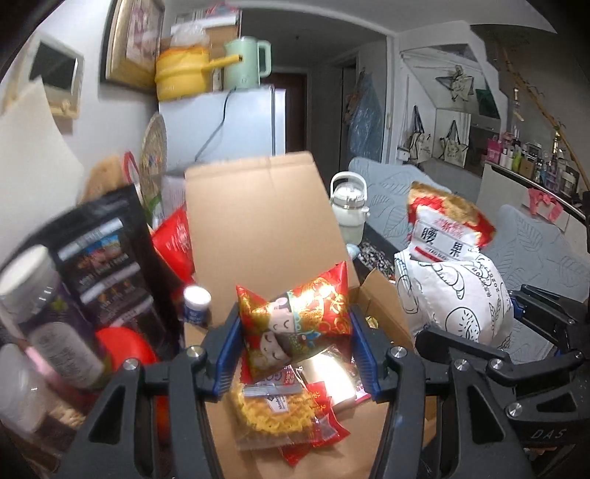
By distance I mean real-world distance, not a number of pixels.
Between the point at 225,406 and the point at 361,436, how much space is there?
0.180 metres

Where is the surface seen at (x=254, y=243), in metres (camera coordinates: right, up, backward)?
(-0.055, 0.007, -0.317)

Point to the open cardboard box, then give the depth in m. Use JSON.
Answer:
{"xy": [258, 228], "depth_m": 0.326}

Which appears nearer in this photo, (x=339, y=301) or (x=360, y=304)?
(x=339, y=301)

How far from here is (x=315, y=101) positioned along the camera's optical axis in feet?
9.994

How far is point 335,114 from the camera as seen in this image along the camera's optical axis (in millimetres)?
2742

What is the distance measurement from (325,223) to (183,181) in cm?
28.7

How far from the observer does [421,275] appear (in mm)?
102

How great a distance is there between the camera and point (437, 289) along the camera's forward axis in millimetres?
95

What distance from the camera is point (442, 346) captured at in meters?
0.088

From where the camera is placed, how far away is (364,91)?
5.645ft

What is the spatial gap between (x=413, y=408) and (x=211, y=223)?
0.316 m

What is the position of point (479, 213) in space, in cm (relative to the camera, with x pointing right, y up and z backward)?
(30.0, 5.8, -27.2)

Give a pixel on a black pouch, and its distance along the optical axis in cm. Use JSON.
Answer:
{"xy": [107, 265], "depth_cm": 18.7}

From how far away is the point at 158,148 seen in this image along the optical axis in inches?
18.38

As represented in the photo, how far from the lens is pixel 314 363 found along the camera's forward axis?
271 mm

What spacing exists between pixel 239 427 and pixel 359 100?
94.58 inches

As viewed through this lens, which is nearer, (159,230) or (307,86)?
(159,230)

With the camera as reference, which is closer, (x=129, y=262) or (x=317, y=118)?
(x=129, y=262)
